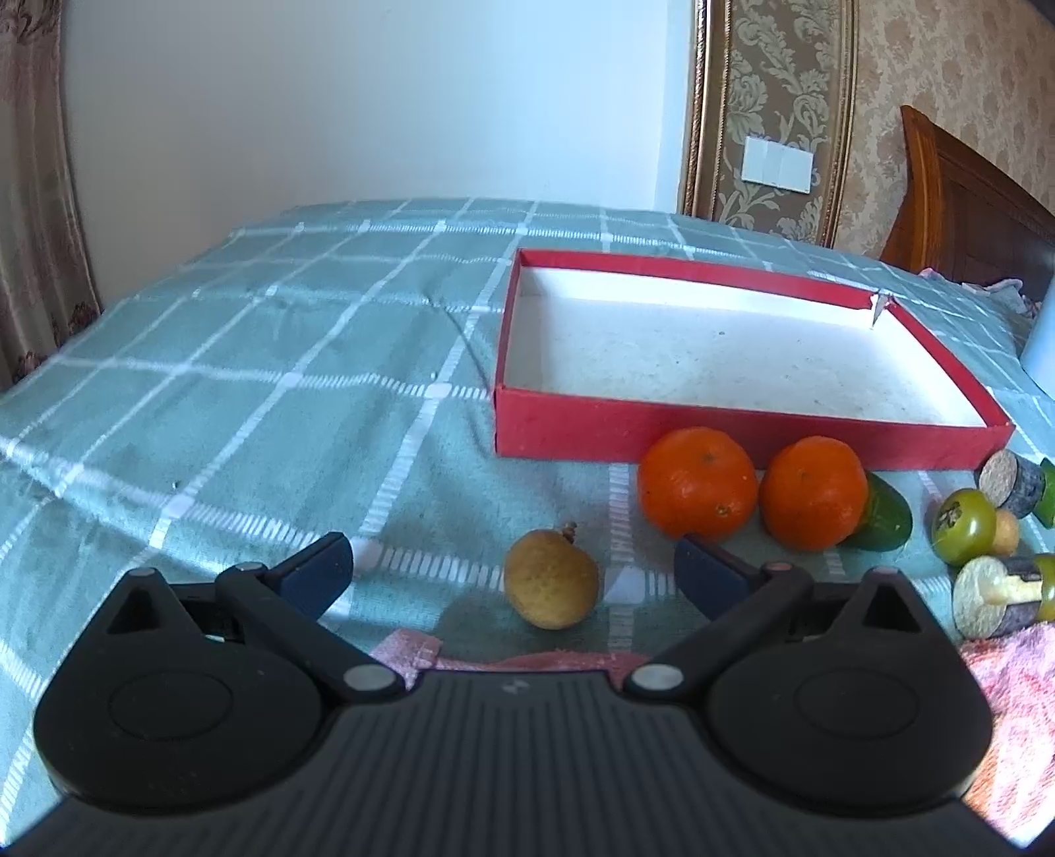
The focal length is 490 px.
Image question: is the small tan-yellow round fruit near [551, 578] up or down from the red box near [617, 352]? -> down
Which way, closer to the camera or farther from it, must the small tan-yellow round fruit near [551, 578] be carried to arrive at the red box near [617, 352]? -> farther
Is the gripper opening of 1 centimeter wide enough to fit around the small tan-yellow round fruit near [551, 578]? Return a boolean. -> false
